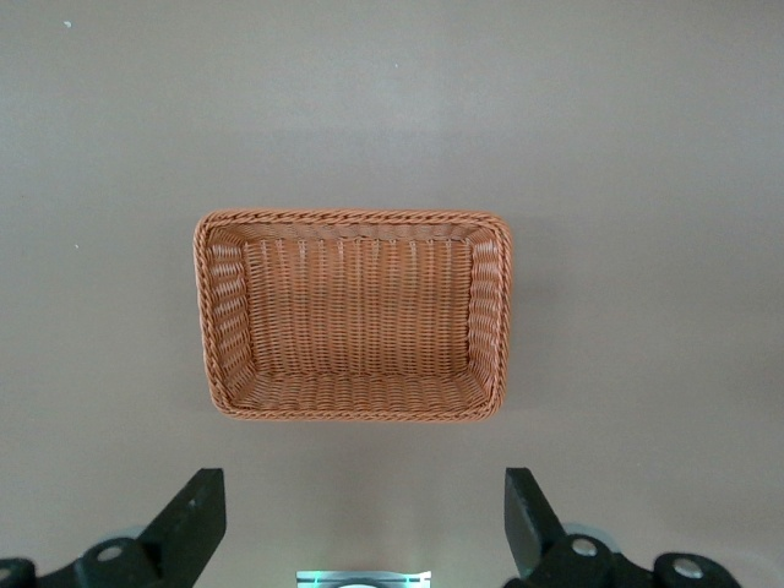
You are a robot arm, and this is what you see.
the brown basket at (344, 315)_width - 24 cm.
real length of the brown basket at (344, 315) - 34 cm.
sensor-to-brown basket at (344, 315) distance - 59 cm.
